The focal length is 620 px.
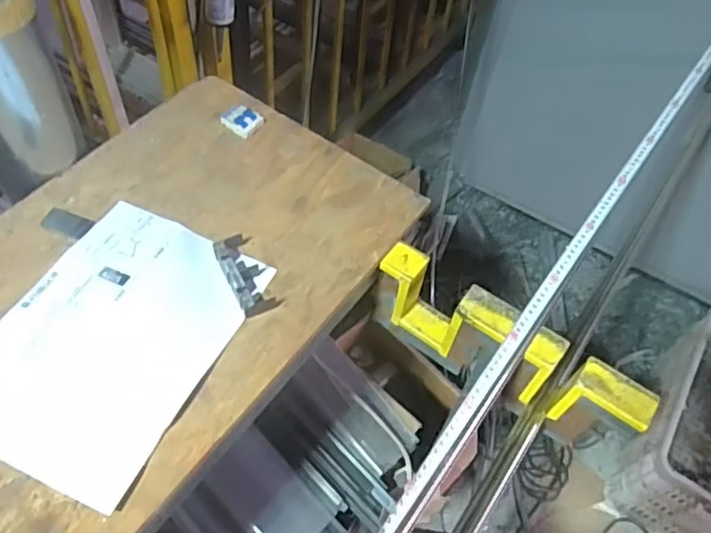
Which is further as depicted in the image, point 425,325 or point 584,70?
point 584,70

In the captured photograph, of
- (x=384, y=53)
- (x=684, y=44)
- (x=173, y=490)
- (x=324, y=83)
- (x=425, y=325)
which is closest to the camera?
(x=173, y=490)

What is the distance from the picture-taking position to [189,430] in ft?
1.889

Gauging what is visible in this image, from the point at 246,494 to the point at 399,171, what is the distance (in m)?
1.062

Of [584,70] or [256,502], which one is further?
[584,70]

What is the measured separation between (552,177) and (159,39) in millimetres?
1003

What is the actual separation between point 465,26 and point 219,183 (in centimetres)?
178.3

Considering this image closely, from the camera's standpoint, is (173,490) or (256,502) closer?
(173,490)

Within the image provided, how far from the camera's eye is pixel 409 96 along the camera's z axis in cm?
228.6

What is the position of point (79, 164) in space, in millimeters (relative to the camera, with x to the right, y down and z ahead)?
(-336, -124, 752)

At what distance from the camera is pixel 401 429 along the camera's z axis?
3.416 feet

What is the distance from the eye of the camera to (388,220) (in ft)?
2.425

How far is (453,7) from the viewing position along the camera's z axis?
2.188 meters

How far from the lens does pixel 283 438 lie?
0.969m

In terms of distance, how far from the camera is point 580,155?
5.002ft

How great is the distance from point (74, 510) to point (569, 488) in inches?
49.42

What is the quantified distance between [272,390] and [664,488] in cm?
104.9

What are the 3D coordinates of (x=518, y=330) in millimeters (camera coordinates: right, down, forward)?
(177, 70, 673)

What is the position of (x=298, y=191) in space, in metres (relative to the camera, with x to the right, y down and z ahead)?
(-0.070, -0.092, 0.761)

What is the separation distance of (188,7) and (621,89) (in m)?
0.959

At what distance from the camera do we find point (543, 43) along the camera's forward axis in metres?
1.426

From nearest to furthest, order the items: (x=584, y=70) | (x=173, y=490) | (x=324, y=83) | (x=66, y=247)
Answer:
1. (x=173, y=490)
2. (x=66, y=247)
3. (x=584, y=70)
4. (x=324, y=83)

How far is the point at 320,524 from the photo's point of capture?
93.1 cm
